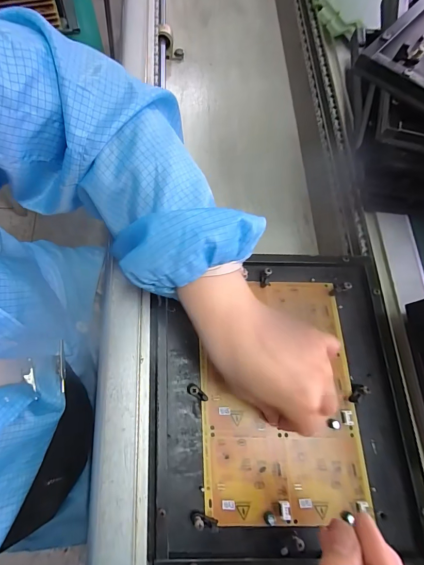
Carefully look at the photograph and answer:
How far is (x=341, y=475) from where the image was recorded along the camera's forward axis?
1.017 feet

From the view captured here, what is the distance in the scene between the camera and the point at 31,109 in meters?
0.188

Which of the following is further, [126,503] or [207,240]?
[126,503]

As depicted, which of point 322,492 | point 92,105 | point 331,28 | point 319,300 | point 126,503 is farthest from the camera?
point 331,28

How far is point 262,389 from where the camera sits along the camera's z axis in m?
0.231

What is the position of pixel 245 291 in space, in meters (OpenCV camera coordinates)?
(0.020, 0.005, 0.245)

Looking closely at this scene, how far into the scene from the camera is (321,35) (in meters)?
0.472

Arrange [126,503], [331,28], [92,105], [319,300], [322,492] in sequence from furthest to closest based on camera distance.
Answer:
[331,28]
[319,300]
[322,492]
[126,503]
[92,105]

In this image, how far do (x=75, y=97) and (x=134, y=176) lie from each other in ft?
0.220

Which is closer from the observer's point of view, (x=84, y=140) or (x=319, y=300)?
(x=84, y=140)

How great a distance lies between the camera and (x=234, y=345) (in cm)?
23.0

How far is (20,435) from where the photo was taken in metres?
0.249

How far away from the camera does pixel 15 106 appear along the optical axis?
179 millimetres

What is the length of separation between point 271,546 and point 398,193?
355 millimetres

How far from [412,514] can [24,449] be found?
338 millimetres

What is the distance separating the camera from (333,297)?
36.0 centimetres

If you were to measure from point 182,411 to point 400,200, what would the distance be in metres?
0.319

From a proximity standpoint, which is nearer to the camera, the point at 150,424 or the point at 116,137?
the point at 116,137

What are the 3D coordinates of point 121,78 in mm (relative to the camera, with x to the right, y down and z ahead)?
(-73, -161, 229)

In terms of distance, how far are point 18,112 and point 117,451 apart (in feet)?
0.903

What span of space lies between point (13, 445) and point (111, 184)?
0.231 metres

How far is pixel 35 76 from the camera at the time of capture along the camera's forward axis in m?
0.184

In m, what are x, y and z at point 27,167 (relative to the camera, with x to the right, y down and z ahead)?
(-0.146, -0.091, 0.219)
